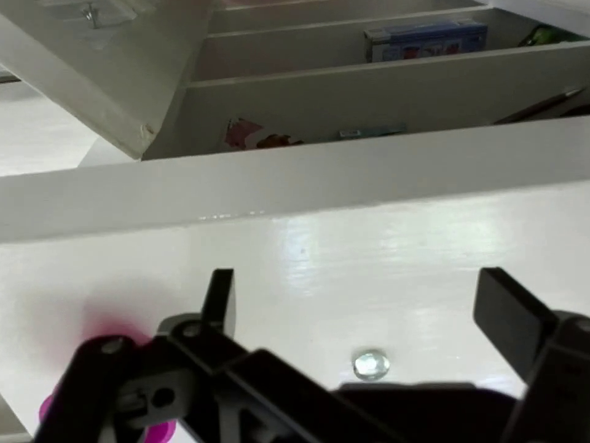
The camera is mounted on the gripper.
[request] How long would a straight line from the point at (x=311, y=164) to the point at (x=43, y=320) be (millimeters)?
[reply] 146mm
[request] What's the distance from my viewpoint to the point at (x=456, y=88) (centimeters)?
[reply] 57.2cm
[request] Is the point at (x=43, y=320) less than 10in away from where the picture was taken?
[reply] Yes
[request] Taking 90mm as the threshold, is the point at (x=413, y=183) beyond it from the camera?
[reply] Yes
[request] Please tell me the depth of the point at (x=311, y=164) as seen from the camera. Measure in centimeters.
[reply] 21.7cm
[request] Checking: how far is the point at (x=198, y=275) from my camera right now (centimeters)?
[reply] 20.0cm
